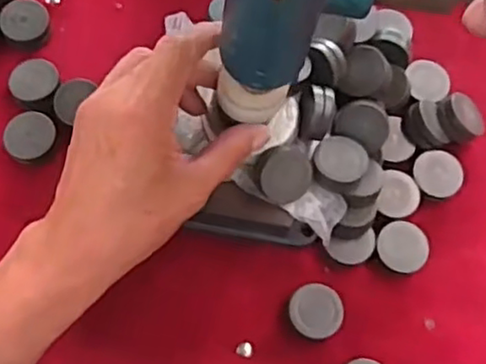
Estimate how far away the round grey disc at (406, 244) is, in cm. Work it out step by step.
Edge pixels: (402, 220), (402, 274)
True size ≈ 3.4 cm
Size in the image = 274 − 220 = 54 px
Focal length ≈ 660 px
Distance from the camera = focal length × true size / size in the image = 660 × 3.4 / 54 = 41.6 cm
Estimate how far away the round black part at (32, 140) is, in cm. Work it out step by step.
Edge pixels: (2, 136), (56, 136)
True size ≈ 3.5 cm
Size in the image = 56 − 2 = 54 px
Distance from the camera = focal length × true size / size in the image = 660 × 3.5 / 54 = 42.8 cm
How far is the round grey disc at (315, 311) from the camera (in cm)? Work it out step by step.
Edge pixels: (315, 282), (315, 340)
True size ≈ 3.5 cm
Size in the image = 340 − 282 = 58 px
Distance from the camera = focal length × true size / size in the image = 660 × 3.5 / 58 = 39.8 cm
